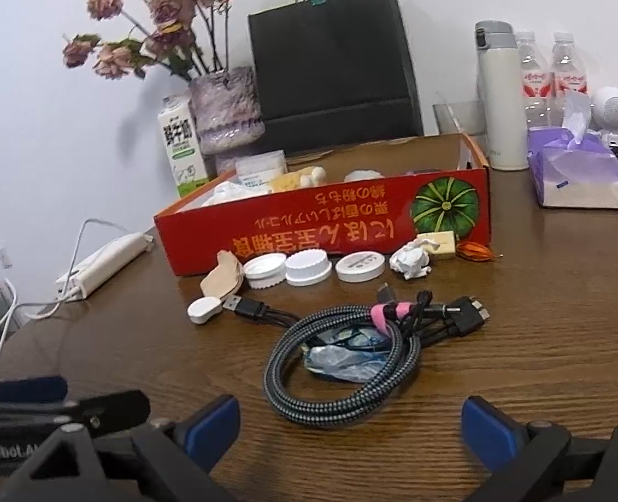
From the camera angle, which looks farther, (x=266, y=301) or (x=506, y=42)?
(x=506, y=42)

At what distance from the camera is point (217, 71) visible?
0.657 m

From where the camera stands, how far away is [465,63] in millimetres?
623

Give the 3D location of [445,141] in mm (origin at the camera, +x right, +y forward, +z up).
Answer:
(179, 511, 152)

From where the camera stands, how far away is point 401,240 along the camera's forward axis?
0.348 metres

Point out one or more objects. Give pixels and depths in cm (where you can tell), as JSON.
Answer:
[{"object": "small white dish", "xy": [202, 308], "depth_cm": 32.1}, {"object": "red cardboard box", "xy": [295, 234], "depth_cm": 37.1}, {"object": "crumpled paper ball", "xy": [410, 260], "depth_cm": 29.3}, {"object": "beige pouch", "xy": [222, 278], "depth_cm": 37.1}, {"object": "coiled braided cable", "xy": [345, 364]}]

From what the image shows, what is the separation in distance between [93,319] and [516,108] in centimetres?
61.5

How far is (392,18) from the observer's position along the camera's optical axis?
53.4cm

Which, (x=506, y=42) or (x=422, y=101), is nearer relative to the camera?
(x=506, y=42)

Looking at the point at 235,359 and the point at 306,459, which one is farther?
the point at 235,359

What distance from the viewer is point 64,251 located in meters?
1.178

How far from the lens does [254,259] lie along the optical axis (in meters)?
0.379

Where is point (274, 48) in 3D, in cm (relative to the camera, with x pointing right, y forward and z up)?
(-6.6, 62.6, 34.4)

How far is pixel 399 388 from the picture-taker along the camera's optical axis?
201 millimetres

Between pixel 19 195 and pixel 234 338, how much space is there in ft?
4.388

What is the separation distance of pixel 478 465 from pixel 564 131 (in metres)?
0.399

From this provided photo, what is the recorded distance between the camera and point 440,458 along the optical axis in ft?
0.502

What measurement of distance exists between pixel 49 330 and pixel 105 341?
139 millimetres
